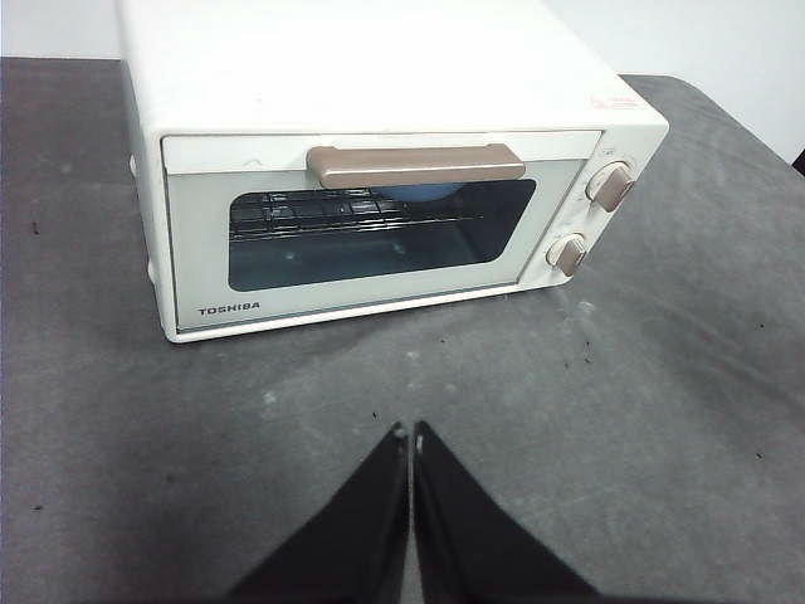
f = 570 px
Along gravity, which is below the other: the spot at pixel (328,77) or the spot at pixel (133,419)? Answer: It's the spot at pixel (133,419).
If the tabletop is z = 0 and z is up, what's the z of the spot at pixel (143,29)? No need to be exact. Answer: It's 20 cm up.
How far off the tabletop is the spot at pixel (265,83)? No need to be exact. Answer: Its height is 20 cm.
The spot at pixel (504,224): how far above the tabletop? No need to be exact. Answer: Its height is 11 cm.
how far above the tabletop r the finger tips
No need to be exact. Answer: The drop is 27 cm.
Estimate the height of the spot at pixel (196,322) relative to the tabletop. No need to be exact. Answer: It's 5 cm up.
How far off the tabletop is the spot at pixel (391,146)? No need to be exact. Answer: It's 19 cm up.
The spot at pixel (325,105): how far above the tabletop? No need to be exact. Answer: Its height is 20 cm.
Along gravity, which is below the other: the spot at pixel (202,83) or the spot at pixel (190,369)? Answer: The spot at pixel (190,369) is lower.
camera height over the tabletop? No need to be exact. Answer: The camera is at 38 cm.
